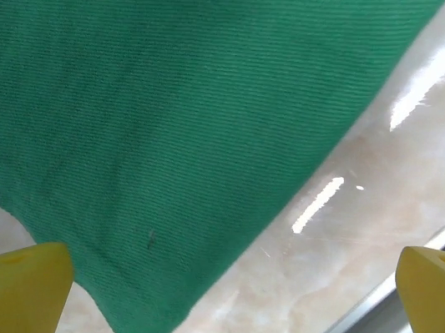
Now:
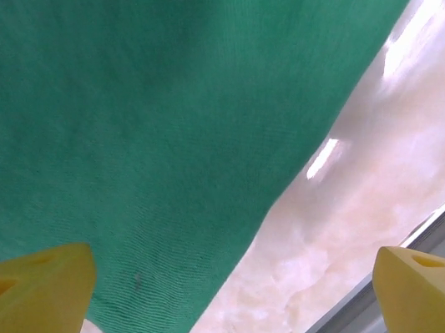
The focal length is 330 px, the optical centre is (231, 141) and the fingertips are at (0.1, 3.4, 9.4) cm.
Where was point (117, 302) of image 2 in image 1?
[122, 261]
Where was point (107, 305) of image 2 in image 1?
[110, 265]
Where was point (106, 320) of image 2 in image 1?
[106, 281]
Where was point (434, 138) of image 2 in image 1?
out of view
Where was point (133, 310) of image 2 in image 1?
[139, 271]
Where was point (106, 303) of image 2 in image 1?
[110, 262]
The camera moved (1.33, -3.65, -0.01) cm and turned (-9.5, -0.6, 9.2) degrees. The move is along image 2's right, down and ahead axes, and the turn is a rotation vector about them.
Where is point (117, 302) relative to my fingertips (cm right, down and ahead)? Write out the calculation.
In image 1: (122, 261)
Lens distortion: small
Without the rotation = (122, 261) rotated by (9.5, 0.6, -9.2) degrees = (146, 217)
Disparity in y = 217 − 302 = -85 px
Pixels from centre = 217 − 141 = 76 px
Depth = (focal length × move down − pixels from centre × move ahead) / disparity = (330 × (-3.65) − 76 × (-0.01)) / (-85) = (-1204.5 − (-0.76)) / (-85) = -1203.74 / (-85) = 14.2 cm
Right of the camera = (x − centre x) × depth / focal length = (117 − 231) × 14.2 / 330 = -4.9 cm
Down from the camera = (y − centre y) × depth / focal length = (302 − 141) × 14.2 / 330 = 6.9 cm
Offset = (right, down, depth) − fingertips = (-4.9, 6.9, 14.2) − (0.1, 3.4, 9.4) = (-5.0, 3.5, 4.8) cm
Between the fingers? no
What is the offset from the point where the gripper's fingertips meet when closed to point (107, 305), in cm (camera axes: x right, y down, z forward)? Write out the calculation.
In image 1: (110, 265)
Lens distortion: small
Without the rotation = (110, 265) rotated by (9.5, 0.6, -9.2) degrees = (136, 222)
Disparity in y = 222 − 305 = -83 px
Pixels from centre = 222 − 141 = 81 px
Depth = (focal length × move down − pixels from centre × move ahead) / disparity = (330 × (-3.65) − 81 × (-0.01)) / (-83) = (-1204.5 − (-0.81)) / (-83) = -1203.69 / (-83) = 14.5 cm
Right of the camera = (x − centre x) × depth / focal length = (107 − 231) × 14.5 / 330 = -5.4 cm
Down from the camera = (y − centre y) × depth / focal length = (305 − 141) × 14.5 / 330 = 7.2 cm
Offset = (right, down, depth) − fingertips = (-5.4, 7.2, 14.5) − (0.1, 3.4, 9.4) = (-5.5, 3.8, 5.1) cm
Between the fingers? no
